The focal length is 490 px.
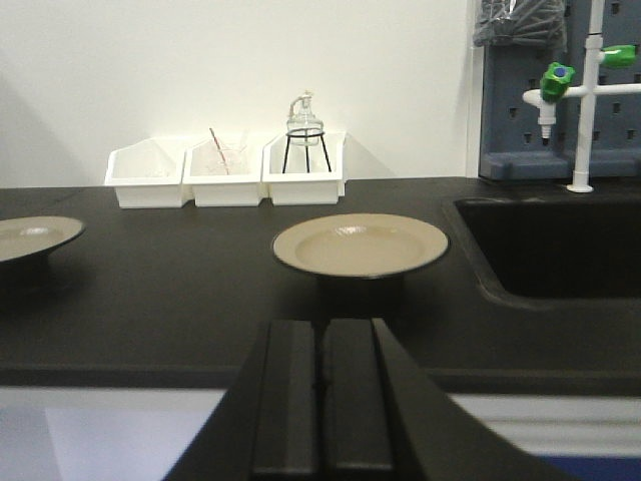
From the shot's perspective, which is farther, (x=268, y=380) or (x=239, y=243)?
(x=239, y=243)

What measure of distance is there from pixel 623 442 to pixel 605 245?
0.55 meters

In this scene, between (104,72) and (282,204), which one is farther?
(104,72)

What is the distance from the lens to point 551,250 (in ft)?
3.08

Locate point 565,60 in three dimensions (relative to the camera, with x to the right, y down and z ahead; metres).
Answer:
(0.491, -0.339, 1.001)

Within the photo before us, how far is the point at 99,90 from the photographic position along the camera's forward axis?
1.15m

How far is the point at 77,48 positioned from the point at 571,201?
1.10m

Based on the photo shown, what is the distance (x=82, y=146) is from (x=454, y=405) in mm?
1289

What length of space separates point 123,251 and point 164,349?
32.9 centimetres

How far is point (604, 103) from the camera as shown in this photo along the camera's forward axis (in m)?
1.04

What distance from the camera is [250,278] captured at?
64.7cm

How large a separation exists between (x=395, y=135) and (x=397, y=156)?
0.05 m

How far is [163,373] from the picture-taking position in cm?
46.5

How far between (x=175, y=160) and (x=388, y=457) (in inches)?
46.15

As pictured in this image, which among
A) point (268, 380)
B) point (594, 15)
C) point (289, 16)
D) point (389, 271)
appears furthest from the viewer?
point (289, 16)

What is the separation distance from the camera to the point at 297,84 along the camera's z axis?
1108mm

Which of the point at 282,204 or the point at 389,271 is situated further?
the point at 282,204

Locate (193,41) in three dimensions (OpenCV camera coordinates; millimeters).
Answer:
(-283, -415, 1099)

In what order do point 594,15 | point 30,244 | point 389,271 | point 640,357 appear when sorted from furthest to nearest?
1. point 594,15
2. point 30,244
3. point 389,271
4. point 640,357

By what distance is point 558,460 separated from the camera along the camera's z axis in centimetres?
47.6

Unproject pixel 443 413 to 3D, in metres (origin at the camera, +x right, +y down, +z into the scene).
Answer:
(0.020, 0.030, 0.081)

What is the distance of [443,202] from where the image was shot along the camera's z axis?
937 millimetres

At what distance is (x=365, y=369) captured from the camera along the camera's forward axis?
0.10 m
